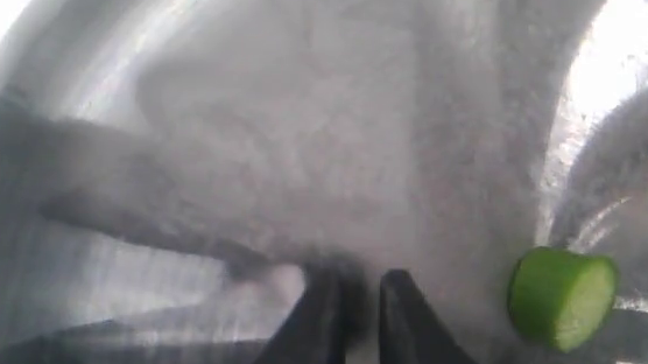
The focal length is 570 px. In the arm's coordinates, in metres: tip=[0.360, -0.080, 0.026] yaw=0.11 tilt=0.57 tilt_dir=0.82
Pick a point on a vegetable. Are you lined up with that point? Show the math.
Vegetable: pixel (561, 298)
Spot straight below the gripper: (356, 310)
Error right in the picture ≈ 0.045 m
Error up in the picture ≈ 0.001 m
Picture right, in the arm's axes = (cos(yaw), sin(yaw)) = (cos(0.11), sin(0.11)) = (0.994, 0.110)
Picture up, in the arm's axes = (-sin(yaw), cos(yaw)) = (-0.110, 0.994)
Move = error right × picture right + error up × picture up = 0.045 × (0.994, 0.110) + 0.001 × (-0.110, 0.994) = (0.045, 0.006) m
Goal = tip + move = (0.360, -0.080) + (0.045, 0.006) = (0.405, -0.074) m
Length of the move = √(0.045² + 0.006²) = 0.045 m
Lined up (within 0.02 m)? 0.045 ≥ 0.02, so no
